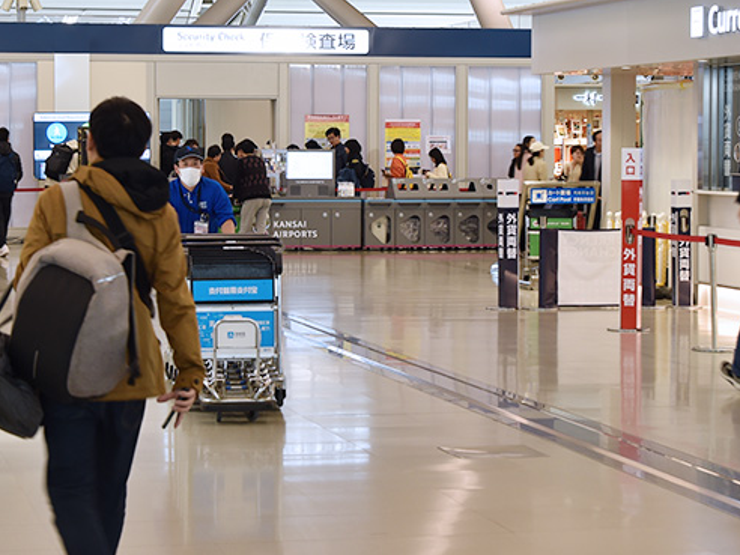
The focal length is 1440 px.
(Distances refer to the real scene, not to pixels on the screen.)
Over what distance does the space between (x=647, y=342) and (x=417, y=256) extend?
9503 mm

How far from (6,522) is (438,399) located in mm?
3411

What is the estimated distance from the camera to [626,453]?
21.6 ft

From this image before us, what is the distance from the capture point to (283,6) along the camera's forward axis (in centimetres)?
4009

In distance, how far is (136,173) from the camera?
142 inches

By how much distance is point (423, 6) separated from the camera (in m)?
39.2

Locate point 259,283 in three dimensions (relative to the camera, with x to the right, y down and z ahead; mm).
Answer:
(-579, 31, 7527)

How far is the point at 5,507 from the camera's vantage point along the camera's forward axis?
17.7 feet

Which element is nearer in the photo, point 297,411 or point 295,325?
point 297,411

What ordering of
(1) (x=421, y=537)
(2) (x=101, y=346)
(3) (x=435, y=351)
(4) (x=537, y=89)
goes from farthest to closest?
(4) (x=537, y=89), (3) (x=435, y=351), (1) (x=421, y=537), (2) (x=101, y=346)

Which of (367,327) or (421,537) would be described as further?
(367,327)

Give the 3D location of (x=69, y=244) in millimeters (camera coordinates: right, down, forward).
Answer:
(-726, -80, 3471)

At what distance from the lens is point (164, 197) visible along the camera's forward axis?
365 cm

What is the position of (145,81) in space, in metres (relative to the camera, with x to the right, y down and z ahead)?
(-3.64, -3.16, 23.26)

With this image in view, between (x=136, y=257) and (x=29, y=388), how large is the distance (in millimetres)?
434

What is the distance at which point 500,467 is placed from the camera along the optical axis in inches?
246

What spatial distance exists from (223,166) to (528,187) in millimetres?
4606

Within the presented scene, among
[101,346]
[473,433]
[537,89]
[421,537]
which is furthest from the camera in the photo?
[537,89]

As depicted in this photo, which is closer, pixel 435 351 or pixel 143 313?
pixel 143 313

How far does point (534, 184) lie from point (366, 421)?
9.16 metres

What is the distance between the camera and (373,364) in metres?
9.51

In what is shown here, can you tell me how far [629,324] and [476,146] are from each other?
1368 centimetres

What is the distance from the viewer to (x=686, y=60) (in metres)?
14.2
